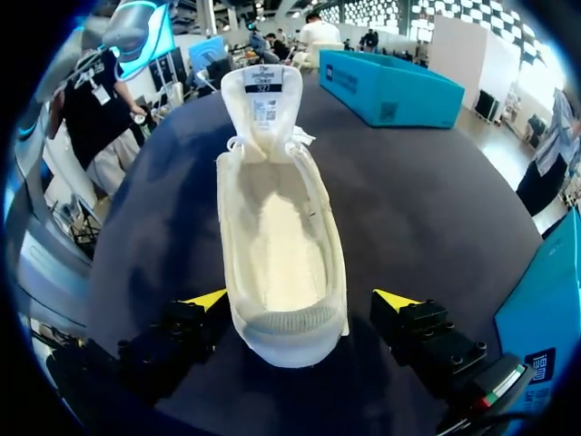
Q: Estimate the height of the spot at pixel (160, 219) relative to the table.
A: It's 0.0 inches up.
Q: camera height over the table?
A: The camera is at 7.4 inches.
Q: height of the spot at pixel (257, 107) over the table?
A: It's 4.9 inches up.
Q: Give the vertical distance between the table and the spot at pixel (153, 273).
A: It's 0.0 inches up.
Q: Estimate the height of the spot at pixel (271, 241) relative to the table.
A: Its height is 0.7 inches.
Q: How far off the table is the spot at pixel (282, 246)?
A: It's 0.6 inches up.
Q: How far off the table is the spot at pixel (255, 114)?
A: It's 4.6 inches up.
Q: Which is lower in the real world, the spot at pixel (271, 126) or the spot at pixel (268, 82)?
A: It's the spot at pixel (271, 126).
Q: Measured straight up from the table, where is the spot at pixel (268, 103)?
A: Its height is 5.0 inches.
